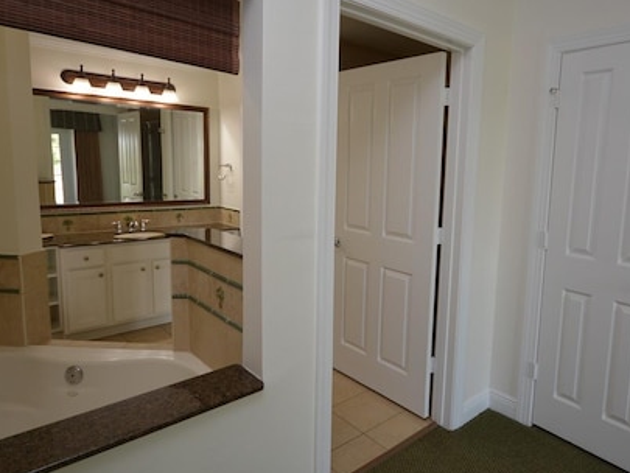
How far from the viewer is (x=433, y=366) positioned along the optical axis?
2297mm

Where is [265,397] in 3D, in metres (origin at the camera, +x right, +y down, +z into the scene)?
(-0.16, 0.56, 1.51)

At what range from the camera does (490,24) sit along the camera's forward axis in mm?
1920

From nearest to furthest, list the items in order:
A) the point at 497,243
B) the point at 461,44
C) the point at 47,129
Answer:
the point at 461,44
the point at 497,243
the point at 47,129

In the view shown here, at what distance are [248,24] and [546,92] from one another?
61.1 inches

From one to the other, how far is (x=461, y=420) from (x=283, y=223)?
66.0 inches

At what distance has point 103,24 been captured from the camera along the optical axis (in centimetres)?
117

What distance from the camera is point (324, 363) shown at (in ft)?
5.28

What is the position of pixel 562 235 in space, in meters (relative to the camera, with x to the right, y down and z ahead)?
(1.29, 0.00, 1.96)

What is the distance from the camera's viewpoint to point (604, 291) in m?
1.84

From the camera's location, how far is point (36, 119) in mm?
3407

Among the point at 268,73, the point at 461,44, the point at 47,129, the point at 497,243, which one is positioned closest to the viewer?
the point at 268,73

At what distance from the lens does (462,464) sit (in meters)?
2.01

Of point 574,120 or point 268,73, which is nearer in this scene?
point 268,73

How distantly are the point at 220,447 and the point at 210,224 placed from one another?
9.74 feet

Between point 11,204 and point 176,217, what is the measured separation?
1.89 meters

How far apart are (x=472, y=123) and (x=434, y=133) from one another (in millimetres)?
199

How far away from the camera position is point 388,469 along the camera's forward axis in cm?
203

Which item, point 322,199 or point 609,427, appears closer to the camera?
point 322,199

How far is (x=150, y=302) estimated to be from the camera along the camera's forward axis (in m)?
3.72

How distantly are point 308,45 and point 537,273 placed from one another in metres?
1.67

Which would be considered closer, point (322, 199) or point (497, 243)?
point (322, 199)

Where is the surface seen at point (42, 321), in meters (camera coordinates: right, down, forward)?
(-1.40, 0.43, 2.35)
